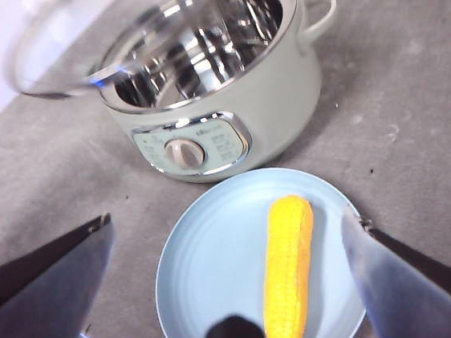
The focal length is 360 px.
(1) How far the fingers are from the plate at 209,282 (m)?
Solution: ~0.237 m
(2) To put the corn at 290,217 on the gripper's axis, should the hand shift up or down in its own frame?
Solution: down
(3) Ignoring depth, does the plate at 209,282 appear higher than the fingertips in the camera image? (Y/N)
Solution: N
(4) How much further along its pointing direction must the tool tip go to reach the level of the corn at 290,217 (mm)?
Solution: ~161 mm
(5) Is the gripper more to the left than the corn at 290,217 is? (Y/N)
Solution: Y
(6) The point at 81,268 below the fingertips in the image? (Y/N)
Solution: Y
